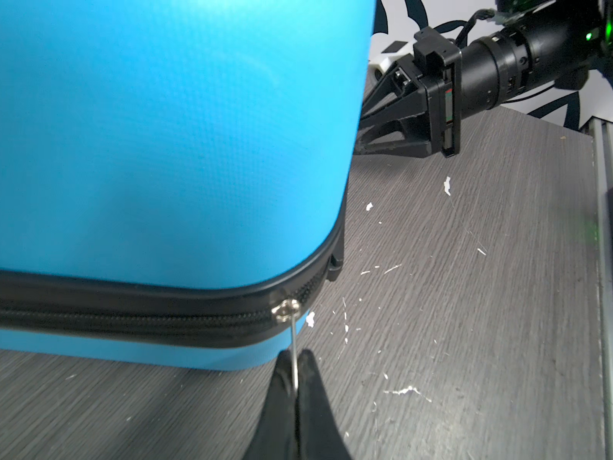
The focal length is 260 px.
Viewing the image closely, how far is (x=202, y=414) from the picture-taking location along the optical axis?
0.527ft

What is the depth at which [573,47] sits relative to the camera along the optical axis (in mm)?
208

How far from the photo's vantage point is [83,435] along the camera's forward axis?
0.15 meters

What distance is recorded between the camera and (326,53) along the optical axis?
2.30 inches

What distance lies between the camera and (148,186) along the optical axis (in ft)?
0.21

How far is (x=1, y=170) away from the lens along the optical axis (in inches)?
2.38

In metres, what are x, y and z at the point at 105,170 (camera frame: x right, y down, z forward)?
(-0.050, -0.014, 0.061)

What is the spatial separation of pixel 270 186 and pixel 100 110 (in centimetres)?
4.1

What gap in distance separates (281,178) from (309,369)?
0.179 ft

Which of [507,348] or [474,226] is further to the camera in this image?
[474,226]

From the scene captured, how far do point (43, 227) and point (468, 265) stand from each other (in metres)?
0.30

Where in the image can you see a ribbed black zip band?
(95,309)

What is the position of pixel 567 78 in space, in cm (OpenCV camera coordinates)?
(22.3, -12.2, 22.9)

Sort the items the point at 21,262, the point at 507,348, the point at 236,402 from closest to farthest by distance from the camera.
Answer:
the point at 21,262 → the point at 236,402 → the point at 507,348

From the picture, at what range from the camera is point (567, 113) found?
48.7 centimetres

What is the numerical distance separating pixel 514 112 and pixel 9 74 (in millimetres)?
623

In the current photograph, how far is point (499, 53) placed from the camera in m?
0.21

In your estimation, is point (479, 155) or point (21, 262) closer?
point (21, 262)
